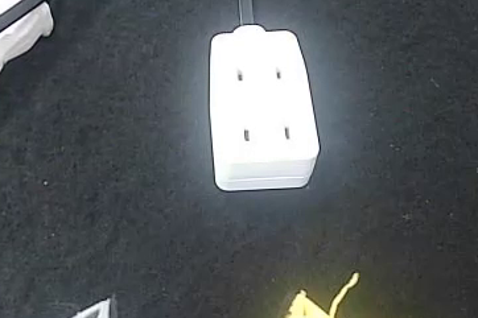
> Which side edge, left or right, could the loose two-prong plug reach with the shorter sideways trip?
Left
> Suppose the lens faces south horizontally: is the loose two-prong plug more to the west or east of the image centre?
East
